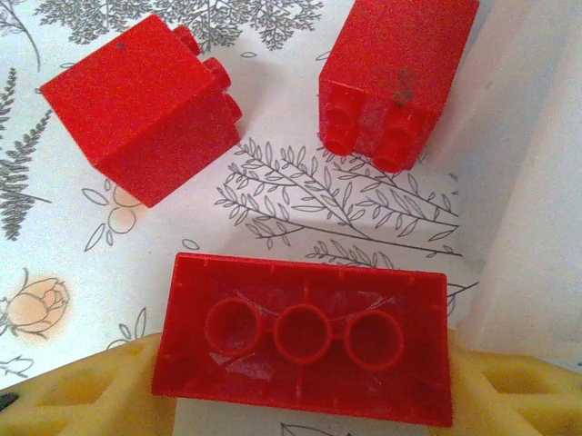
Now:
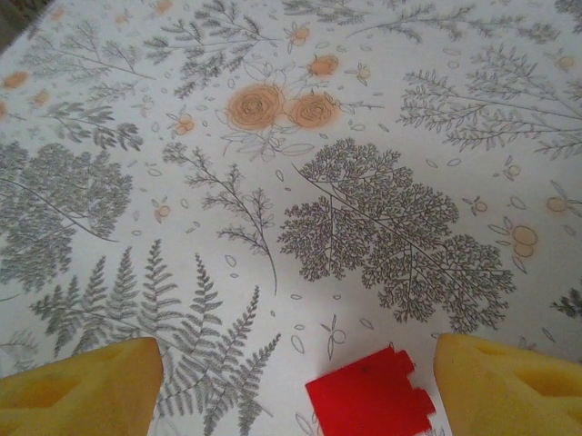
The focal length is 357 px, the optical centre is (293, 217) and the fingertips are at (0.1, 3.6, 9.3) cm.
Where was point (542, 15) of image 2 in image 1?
out of view
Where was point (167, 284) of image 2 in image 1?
out of view
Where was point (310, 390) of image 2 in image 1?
[46, 92]
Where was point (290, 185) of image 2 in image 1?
out of view
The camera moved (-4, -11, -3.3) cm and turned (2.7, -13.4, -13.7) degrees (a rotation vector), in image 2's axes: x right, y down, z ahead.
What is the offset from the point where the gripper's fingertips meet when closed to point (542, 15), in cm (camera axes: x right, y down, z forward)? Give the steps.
In image 1: out of view, so can't triangulate
Depth by eye ≈ 22.7 cm
Right of the camera ≈ 16.1 cm
Down from the camera ≈ -13.1 cm
Offset = (right, down, depth) - fingertips = (16.1, -13.1, 22.7) - (0.1, 3.6, 9.3) = (16.0, -16.7, 13.4) cm
Would closing now pinch that exact spot? no
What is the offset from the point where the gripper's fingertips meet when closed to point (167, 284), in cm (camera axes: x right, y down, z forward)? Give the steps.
In image 1: out of view, so can't triangulate
Depth by eye ≈ 20.5 cm
Right of the camera = (x - centre x) · depth / focal length = (167 - 293) · 20.5 / 357 = -7.2 cm
Down from the camera = (y - centre y) · depth / focal length = (284 - 217) · 20.5 / 357 = 3.8 cm
Offset = (right, down, depth) - fingertips = (-7.2, 3.8, 20.5) - (0.1, 3.6, 9.3) = (-7.3, 0.2, 11.2) cm
Would closing now pinch that exact spot? no
